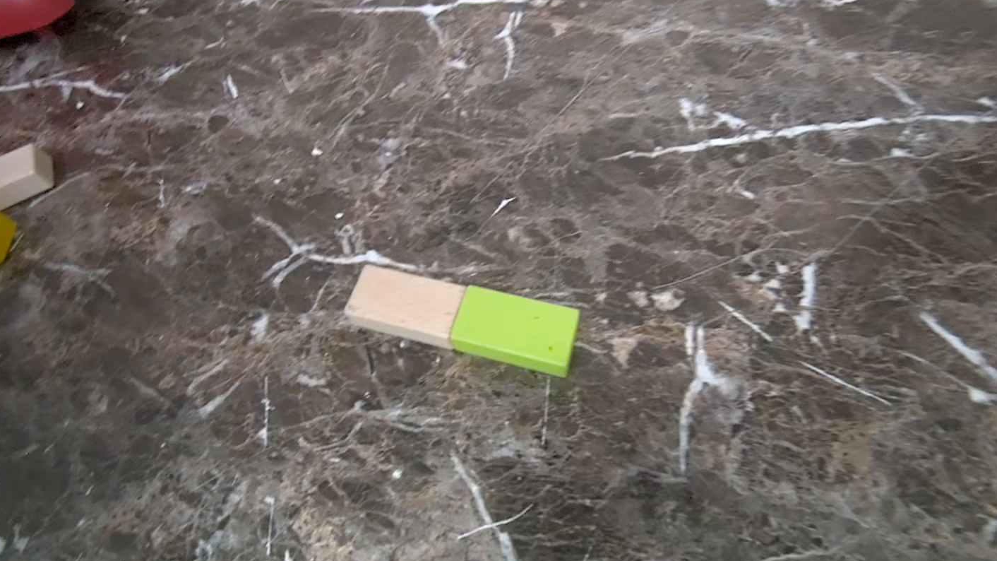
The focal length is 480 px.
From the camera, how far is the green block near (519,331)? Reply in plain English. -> Roughly 23.4 centimetres.
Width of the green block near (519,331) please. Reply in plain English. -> Just about 3.2 centimetres.
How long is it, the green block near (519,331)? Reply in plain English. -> Maybe 6.0 centimetres.
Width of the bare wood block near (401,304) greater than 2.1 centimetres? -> Yes
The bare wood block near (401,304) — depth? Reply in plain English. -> About 24.6 centimetres.
